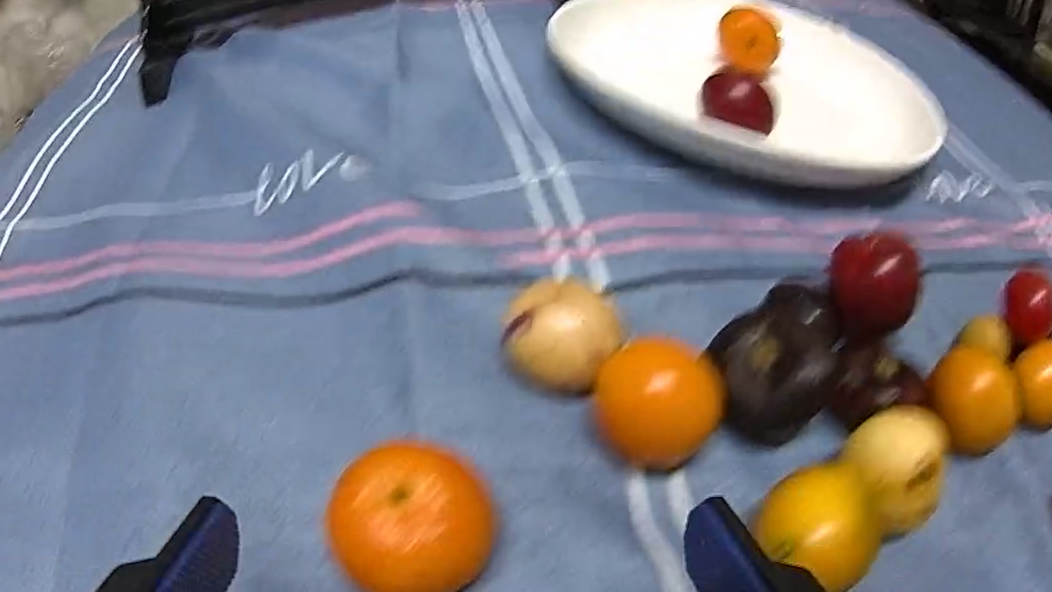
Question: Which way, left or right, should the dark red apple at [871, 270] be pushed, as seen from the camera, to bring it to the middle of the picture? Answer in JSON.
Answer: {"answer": "left"}

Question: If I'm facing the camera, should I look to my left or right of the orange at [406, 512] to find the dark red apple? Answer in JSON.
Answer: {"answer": "left"}

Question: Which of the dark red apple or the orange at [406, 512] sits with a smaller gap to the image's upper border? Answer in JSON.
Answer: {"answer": "the dark red apple"}

